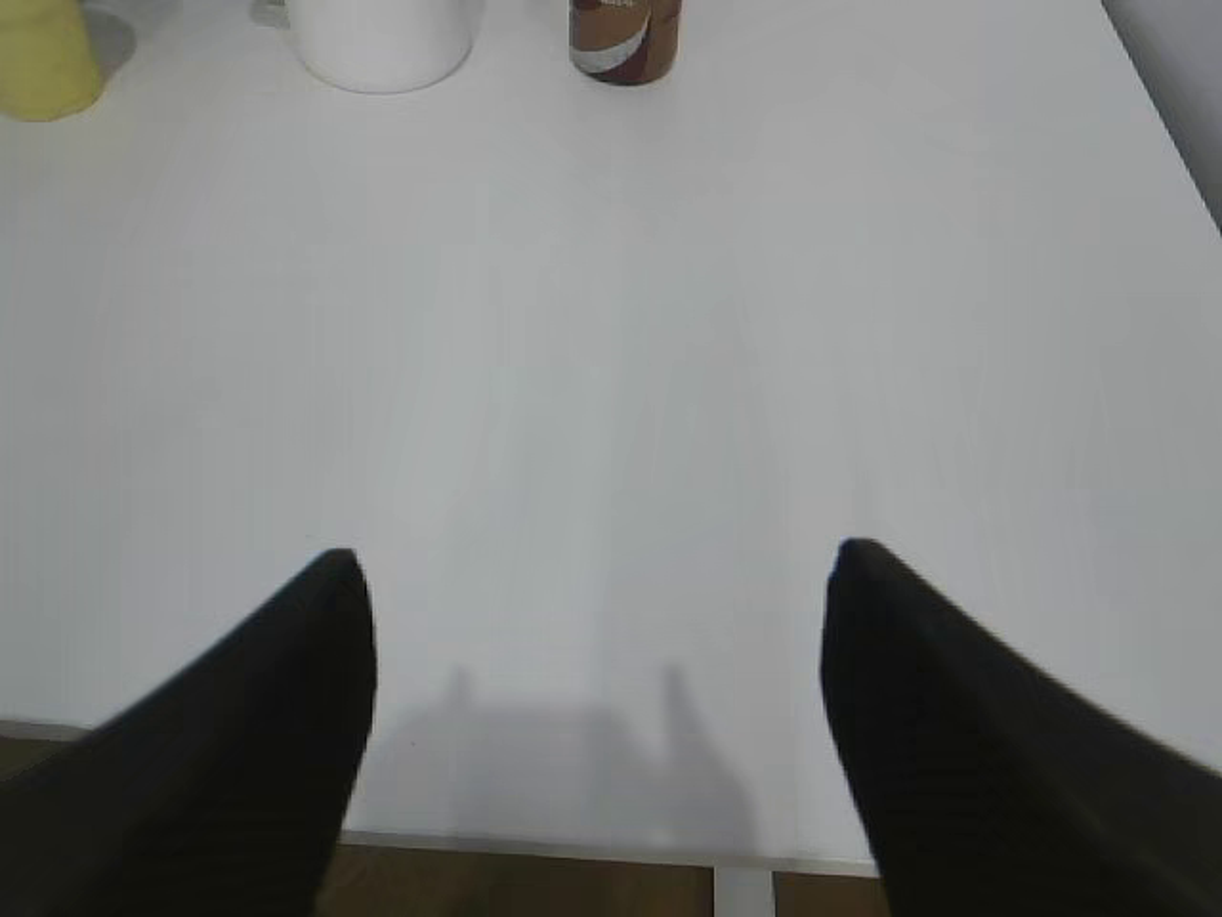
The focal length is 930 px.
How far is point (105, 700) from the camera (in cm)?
28.3
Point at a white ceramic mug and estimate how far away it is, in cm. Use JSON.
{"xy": [382, 42], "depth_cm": 43.4}
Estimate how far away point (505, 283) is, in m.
0.383
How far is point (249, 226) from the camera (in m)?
0.398
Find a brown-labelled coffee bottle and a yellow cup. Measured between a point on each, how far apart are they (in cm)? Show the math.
Brown-labelled coffee bottle: at (623, 37), depth ≈ 44.6 cm
Yellow cup: at (42, 58), depth ≈ 40.9 cm
Difference in the image plane ≈ 25.3 cm
Depth difference = 44.6 − 40.9 = 3.7 cm
Distance = √(difference in the image plane² + depth difference²) = √(25.3² + 3.7²) = 25.6 cm
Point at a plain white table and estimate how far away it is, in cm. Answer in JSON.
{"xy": [631, 362], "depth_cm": 36.2}
